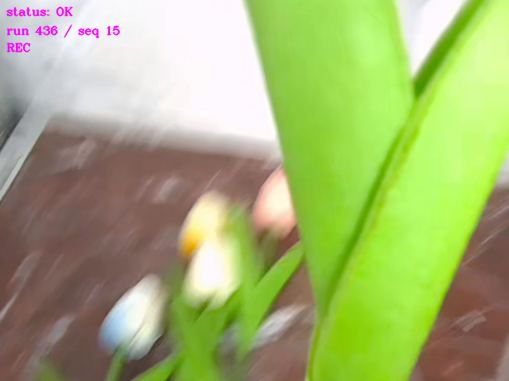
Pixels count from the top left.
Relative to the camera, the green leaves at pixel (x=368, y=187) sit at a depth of 6.9cm.
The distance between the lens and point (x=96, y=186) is 49.4cm.
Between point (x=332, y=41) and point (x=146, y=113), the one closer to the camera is point (x=332, y=41).
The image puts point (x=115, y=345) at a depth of 38.5cm.
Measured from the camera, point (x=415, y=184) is 6.6cm away.
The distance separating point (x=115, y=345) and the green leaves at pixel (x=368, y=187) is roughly 35.1cm.
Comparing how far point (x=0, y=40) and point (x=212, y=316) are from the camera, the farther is point (x=0, y=40).
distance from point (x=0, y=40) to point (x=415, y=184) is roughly 56.1cm
